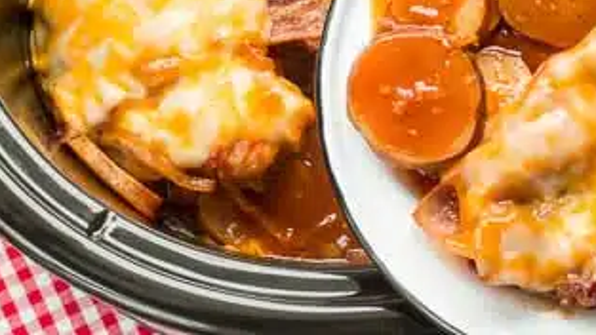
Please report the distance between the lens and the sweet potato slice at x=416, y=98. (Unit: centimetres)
83.6 centimetres
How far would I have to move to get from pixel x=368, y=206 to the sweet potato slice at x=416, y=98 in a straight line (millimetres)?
45 millimetres
